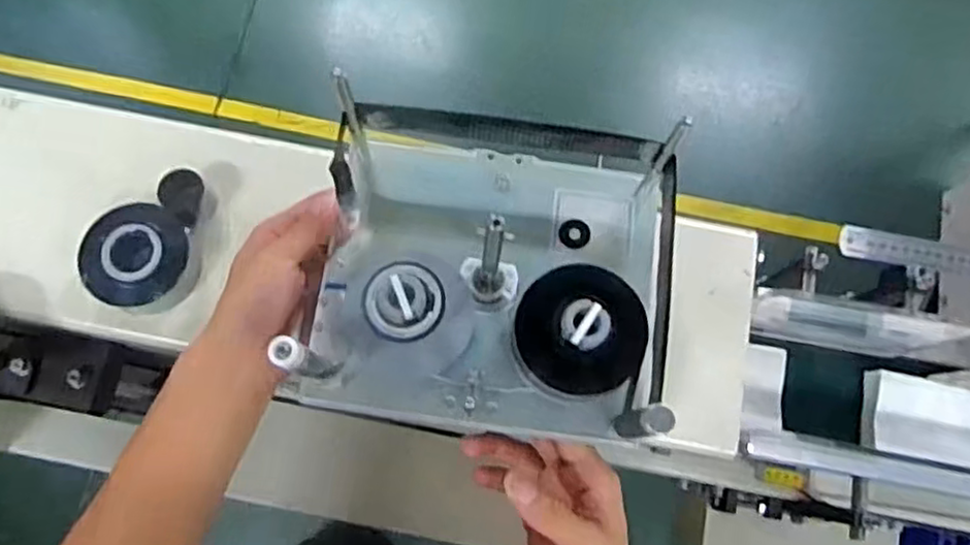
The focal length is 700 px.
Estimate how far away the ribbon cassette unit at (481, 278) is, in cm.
41.8
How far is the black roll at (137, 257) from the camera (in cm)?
49.7
